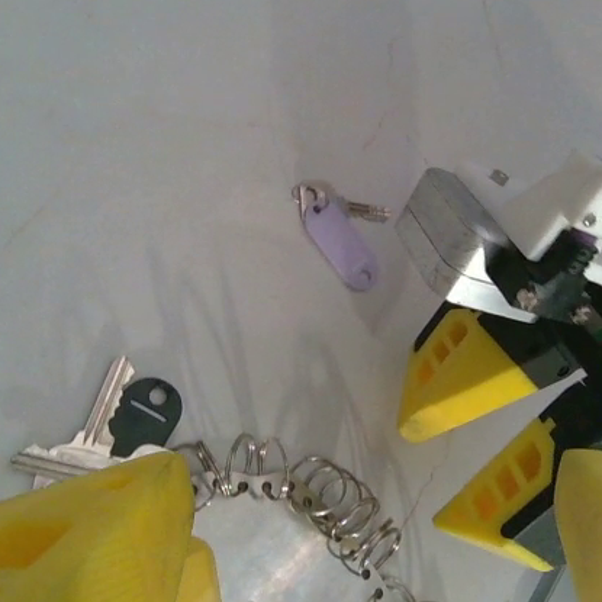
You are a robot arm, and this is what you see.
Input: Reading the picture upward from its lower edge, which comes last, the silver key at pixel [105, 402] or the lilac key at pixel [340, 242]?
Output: The lilac key
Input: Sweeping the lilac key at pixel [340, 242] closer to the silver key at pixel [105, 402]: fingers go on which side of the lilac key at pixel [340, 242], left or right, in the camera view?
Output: Right
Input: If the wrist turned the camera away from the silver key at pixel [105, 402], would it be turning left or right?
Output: Right
